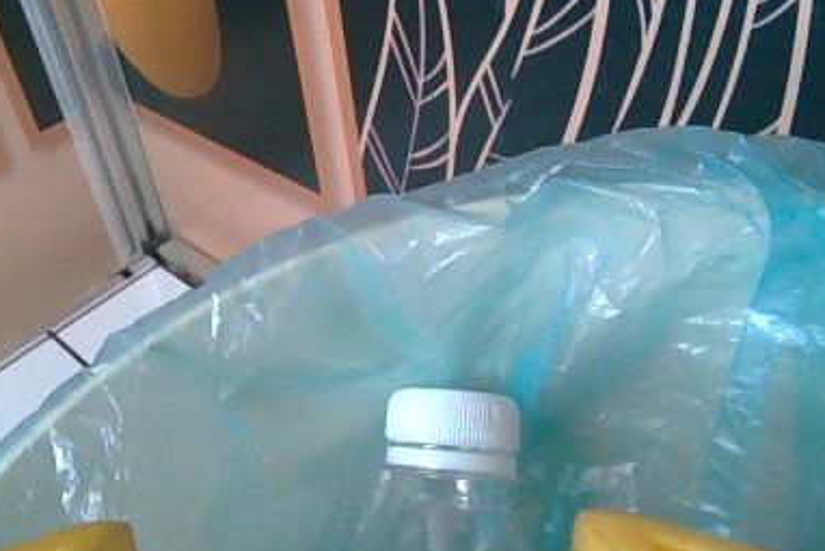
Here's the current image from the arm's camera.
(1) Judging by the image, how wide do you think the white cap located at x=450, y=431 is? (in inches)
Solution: 0.7 in.
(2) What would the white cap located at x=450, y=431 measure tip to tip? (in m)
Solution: 0.032 m.
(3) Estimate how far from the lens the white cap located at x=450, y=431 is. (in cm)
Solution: 19.5 cm.
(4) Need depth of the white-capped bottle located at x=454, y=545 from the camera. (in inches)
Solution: 7.5 in.
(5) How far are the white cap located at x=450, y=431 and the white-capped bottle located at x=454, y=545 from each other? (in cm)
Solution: 2.5 cm.
